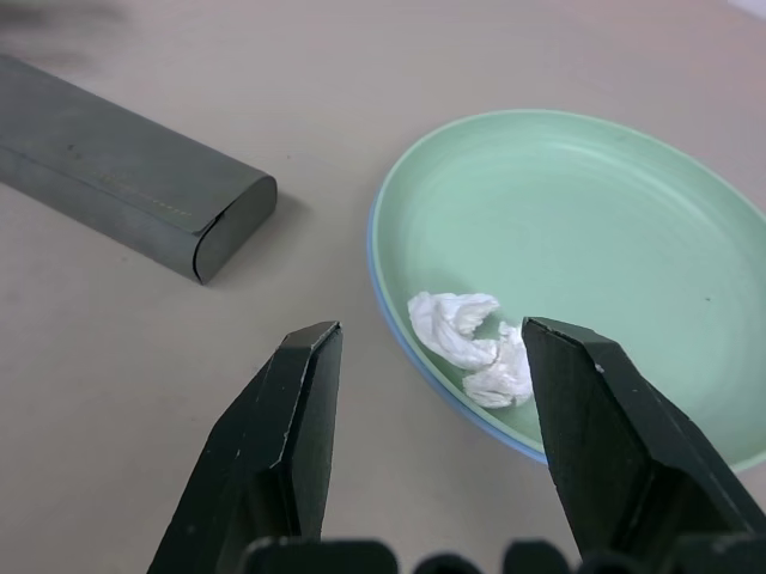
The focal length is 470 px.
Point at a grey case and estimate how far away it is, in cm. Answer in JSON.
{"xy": [139, 182], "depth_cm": 19.7}
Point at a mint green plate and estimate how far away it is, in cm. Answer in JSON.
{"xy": [567, 215], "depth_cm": 24.8}
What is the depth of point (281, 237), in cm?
21.8
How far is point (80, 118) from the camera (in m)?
0.215
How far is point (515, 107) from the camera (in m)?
0.294
